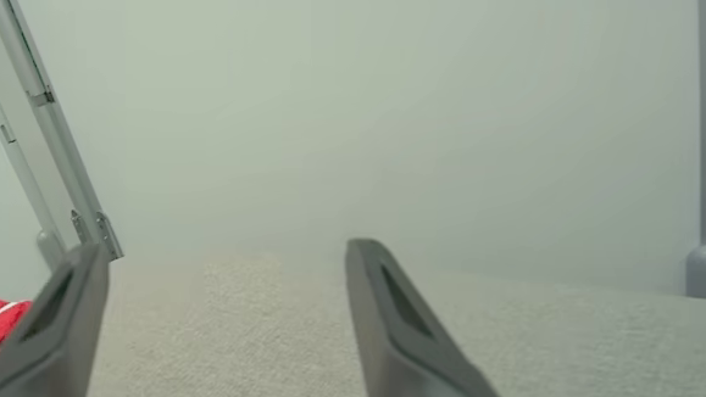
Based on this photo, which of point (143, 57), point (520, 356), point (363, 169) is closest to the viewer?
point (520, 356)

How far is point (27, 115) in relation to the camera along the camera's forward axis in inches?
41.01

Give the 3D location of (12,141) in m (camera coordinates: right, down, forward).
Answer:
(-0.626, -0.108, 1.015)

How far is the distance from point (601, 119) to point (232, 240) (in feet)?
1.868

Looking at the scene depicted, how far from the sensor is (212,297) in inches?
18.33

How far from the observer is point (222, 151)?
0.909m

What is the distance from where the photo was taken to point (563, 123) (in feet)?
2.147

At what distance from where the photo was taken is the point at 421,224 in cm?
79.1

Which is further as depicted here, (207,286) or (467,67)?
(467,67)

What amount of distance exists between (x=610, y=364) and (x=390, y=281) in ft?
0.863

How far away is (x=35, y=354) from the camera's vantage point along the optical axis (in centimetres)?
7.5

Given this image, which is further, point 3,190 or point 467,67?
point 3,190

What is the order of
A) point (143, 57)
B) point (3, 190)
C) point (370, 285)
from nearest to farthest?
point (370, 285) < point (143, 57) < point (3, 190)

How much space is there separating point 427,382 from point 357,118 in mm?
694

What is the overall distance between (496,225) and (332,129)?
0.742 ft

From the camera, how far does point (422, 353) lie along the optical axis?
86mm

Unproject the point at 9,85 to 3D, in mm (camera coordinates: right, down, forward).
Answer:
(-627, -212, 1005)

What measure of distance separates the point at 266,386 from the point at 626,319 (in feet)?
0.647

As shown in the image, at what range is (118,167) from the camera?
106.5 cm

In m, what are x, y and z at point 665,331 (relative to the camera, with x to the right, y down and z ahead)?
(0.155, 0.068, 0.347)

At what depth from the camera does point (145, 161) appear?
101.2 centimetres

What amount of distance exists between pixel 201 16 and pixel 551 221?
1.649ft

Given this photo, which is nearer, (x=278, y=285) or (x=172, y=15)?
(x=278, y=285)
